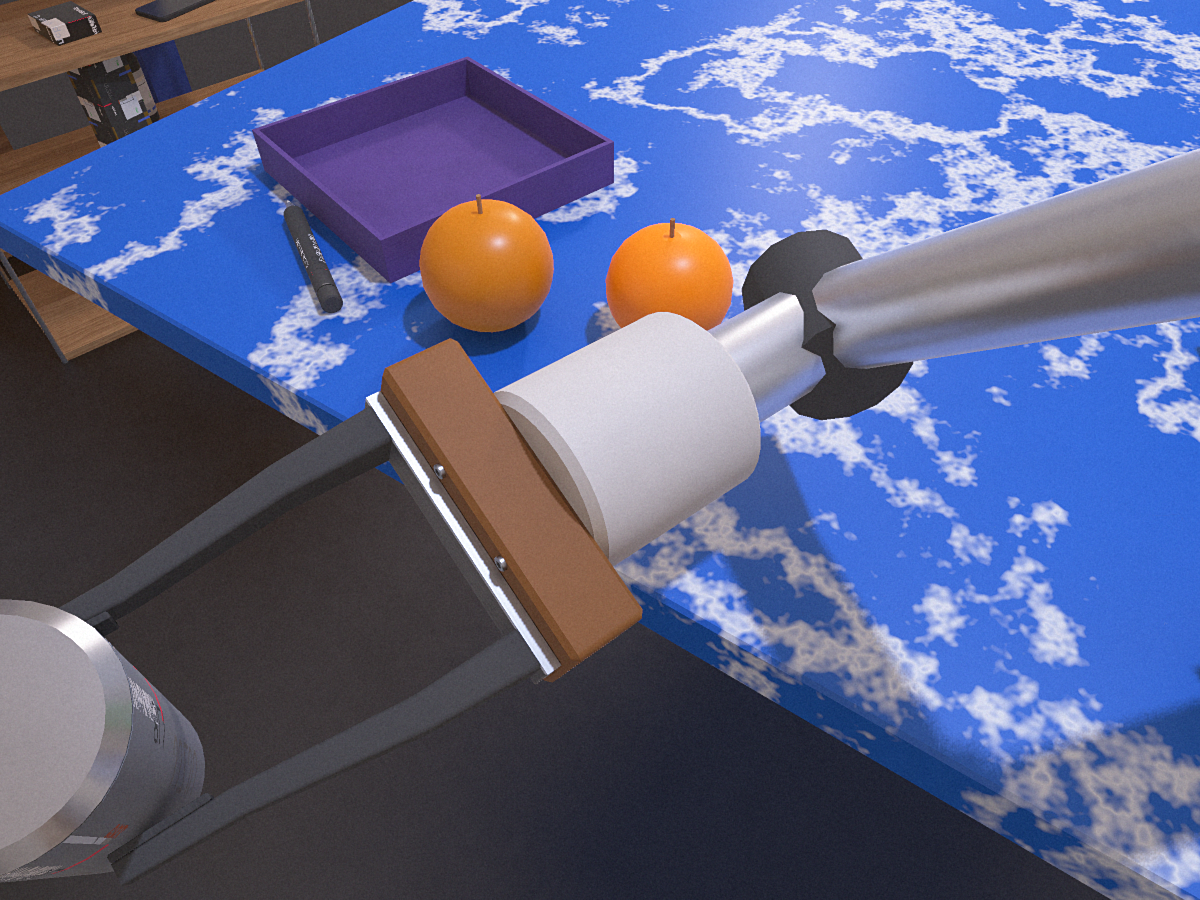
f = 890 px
Prompt: If I drew a straight line from the can at (81, 747) to the tray at (430, 158), how long would it be? Use a full sentence.
Response: Measured in 3D, the distance from the can at (81, 747) to the tray at (430, 158) is 52.5 centimetres.

Prompt: Work out how far point (500, 869) is from the camera's viewpoint. Tell me briefly.
Response: Point (500, 869) has a depth from the camera of 100.0 centimetres.

Prompt: Find which of the can at (81, 747) and the marker at (312, 259) lies farther from the camera. Use a full sentence.
Response: Looking at the can at (81, 747) and the marker at (312, 259), the one further back is the marker.

Prompt: What's the range from the camera to the tray at (430, 158)? Use a full sentence.
Response: The distance from the camera to the tray at (430, 158) is 62.6 centimetres.

